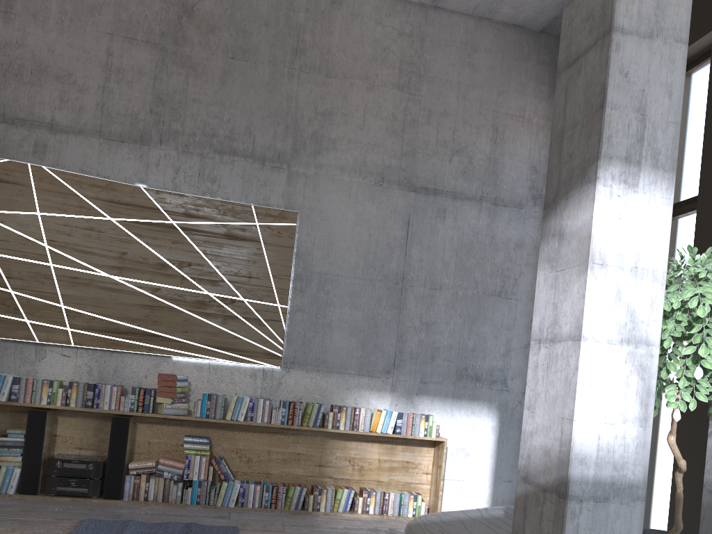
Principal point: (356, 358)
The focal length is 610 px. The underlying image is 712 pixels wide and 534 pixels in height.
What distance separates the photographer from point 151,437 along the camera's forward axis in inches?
222

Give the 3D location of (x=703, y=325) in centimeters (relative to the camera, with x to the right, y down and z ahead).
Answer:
(166, -16, 292)

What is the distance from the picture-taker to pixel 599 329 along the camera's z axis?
2795 millimetres

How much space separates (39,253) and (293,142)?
8.24 feet

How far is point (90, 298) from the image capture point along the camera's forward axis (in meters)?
5.44

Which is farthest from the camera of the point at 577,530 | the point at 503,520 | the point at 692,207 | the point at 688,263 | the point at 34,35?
the point at 34,35

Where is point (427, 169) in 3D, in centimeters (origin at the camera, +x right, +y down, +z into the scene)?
(73, -192, 619)

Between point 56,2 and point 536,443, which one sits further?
point 56,2

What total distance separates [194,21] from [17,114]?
182cm

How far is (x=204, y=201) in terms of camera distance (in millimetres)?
5716

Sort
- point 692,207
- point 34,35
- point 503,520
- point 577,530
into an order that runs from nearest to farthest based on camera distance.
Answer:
point 577,530, point 503,520, point 692,207, point 34,35

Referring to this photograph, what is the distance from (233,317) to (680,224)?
4.01 meters

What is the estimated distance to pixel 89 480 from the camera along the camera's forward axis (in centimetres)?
527

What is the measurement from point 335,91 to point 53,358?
12.1 feet

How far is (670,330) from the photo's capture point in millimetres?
2927

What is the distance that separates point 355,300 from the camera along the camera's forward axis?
6.04 meters

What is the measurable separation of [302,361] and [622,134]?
12.2ft

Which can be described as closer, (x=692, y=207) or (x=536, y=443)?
(x=536, y=443)

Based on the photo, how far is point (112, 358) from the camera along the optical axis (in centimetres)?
559

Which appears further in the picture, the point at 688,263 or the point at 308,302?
the point at 308,302

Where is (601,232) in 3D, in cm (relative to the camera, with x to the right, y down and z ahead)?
(113, -58, 280)

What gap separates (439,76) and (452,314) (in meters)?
2.43

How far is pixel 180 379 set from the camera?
540 cm
